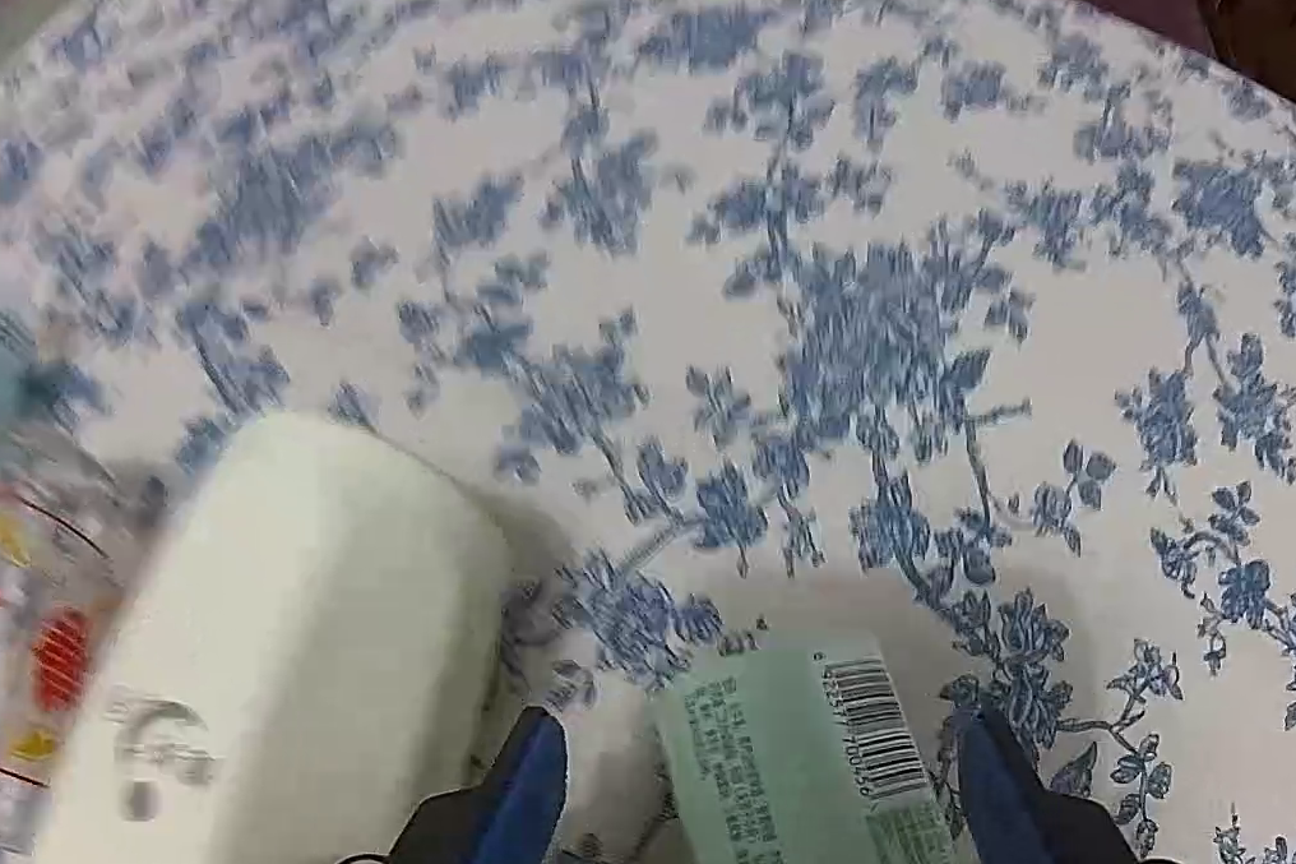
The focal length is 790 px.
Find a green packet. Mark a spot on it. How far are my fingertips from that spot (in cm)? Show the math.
Where the fingertips would meet: at (768, 747), depth ≈ 12.9 cm
Green packet: at (832, 819), depth ≈ 12.0 cm
Ahead = object depth − fingertip depth = 12.0 − 12.9 = -0.9 cm
Right of the fingertips ≈ 1.0 cm
Down from the fingertips ≈ 1.0 cm
Total distance = √(ahead² + right² + down²) = √((-0.9)² + 1.0² + 1.0²) = 1.7 cm
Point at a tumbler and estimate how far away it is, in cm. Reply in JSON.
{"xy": [283, 692], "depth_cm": 10.0}
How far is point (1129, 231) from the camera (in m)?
0.255
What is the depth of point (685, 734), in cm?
13.4
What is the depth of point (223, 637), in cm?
9.9
